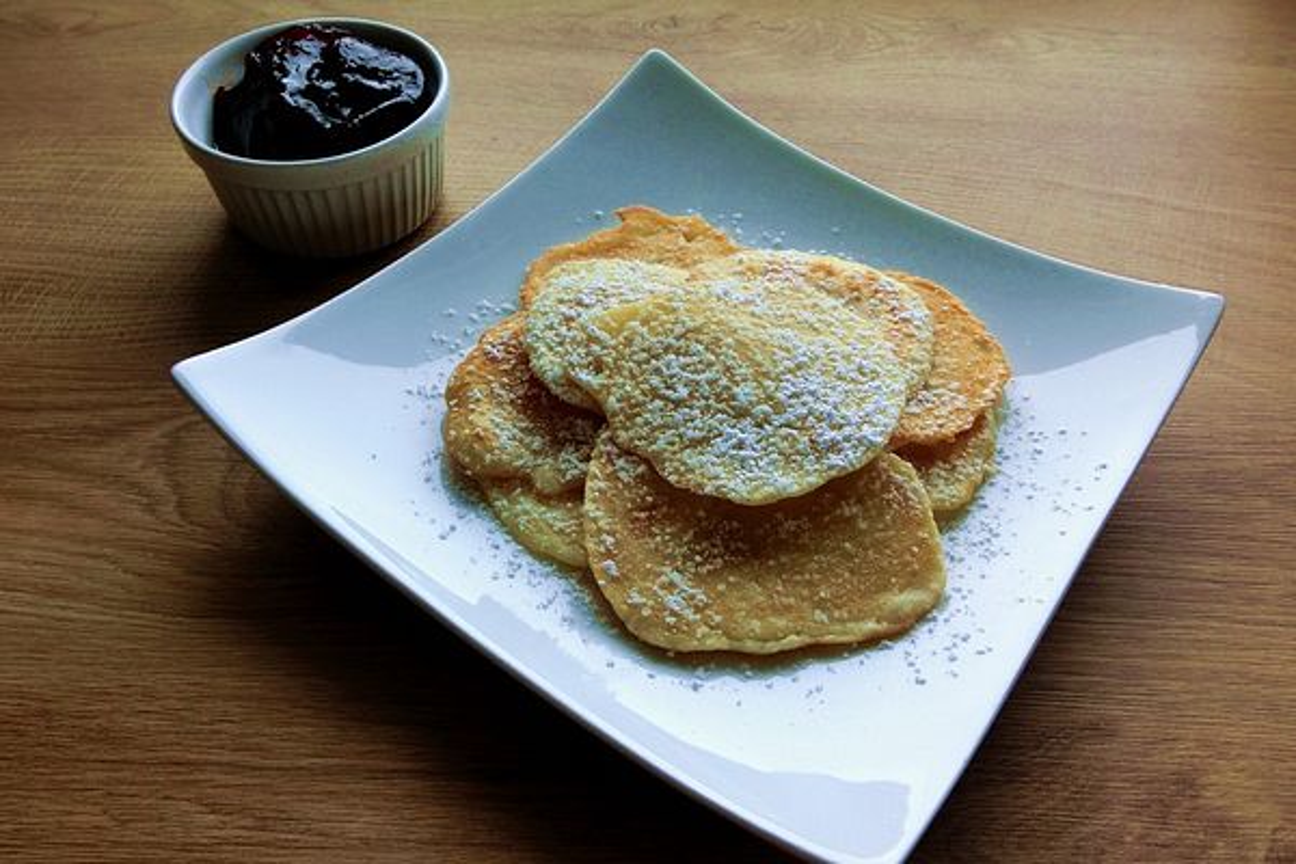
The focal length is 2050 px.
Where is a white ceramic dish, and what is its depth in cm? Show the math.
Location: (327, 182)
Edge pixels: (171, 124), (439, 186)
Size in the image = sqrt((439 - 171)**2 + (186 - 124)**2) = 275 px
Actual size ~ 8.7 cm
Depth = focal length * actual size / size in the image = 2050 * 8.7 / 275 = 64.9 cm
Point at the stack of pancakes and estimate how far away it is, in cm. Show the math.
Location: (731, 433)
Edge pixels: (450, 381), (986, 476)
Size in the image = sqrt((986 - 450)**2 + (476 - 381)**2) = 544 px
Actual size ~ 14.7 cm
Depth = focal length * actual size / size in the image = 2050 * 14.7 / 544 = 55.4 cm
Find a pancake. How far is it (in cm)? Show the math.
Location: (763, 560)
Edge pixels: (586, 547), (940, 569)
Size in the image = sqrt((940 - 586)**2 + (569 - 547)**2) = 355 px
Actual size ~ 9.3 cm
Depth = focal length * actual size / size in the image = 2050 * 9.3 / 355 = 53.7 cm
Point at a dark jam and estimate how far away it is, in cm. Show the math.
Location: (318, 96)
Edge pixels: (212, 115), (435, 76)
Size in the image = sqrt((435 - 212)**2 + (115 - 76)**2) = 226 px
Actual size ~ 7.1 cm
Depth = focal length * actual size / size in the image = 2050 * 7.1 / 226 = 64.4 cm
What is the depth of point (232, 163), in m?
0.632
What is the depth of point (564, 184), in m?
0.654
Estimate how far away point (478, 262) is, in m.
0.628
